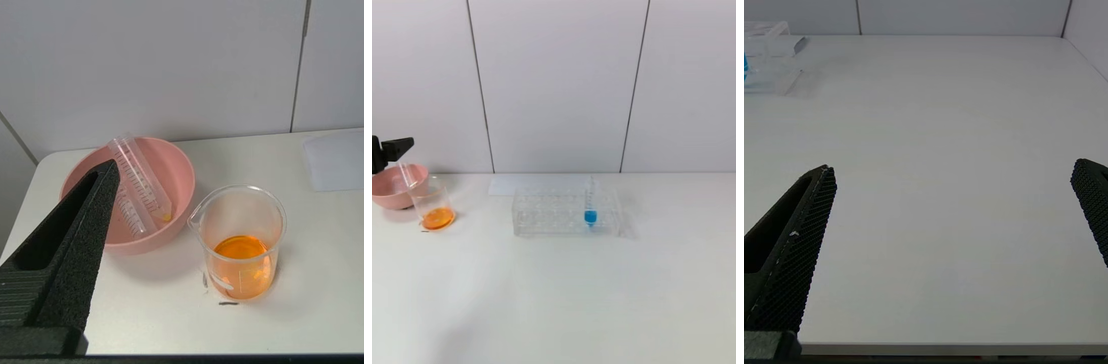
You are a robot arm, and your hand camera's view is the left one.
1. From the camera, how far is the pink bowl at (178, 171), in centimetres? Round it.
41 cm
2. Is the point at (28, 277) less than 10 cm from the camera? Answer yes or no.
yes
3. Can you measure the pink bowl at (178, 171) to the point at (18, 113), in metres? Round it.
0.24 m
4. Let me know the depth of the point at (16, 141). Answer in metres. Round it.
0.52 m
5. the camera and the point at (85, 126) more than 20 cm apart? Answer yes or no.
yes
